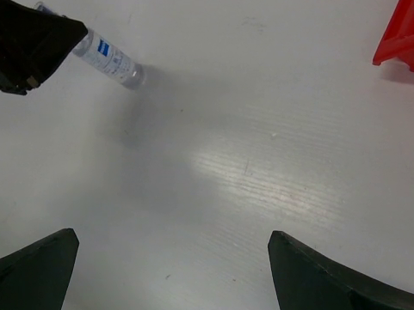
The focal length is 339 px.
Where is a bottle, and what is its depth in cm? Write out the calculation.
Pixel: (110, 62)
Endpoints: (103, 72), (119, 49)
Size in the image = sqrt((119 - 103)**2 + (72 - 49)**2) = 28 px
Physical size ~ 3.1 cm
Depth = focal length * physical size / size in the image = 339 * 3.1 / 28 = 37.5 cm
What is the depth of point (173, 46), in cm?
38.9
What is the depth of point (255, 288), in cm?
30.4
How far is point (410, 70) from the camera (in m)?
0.268
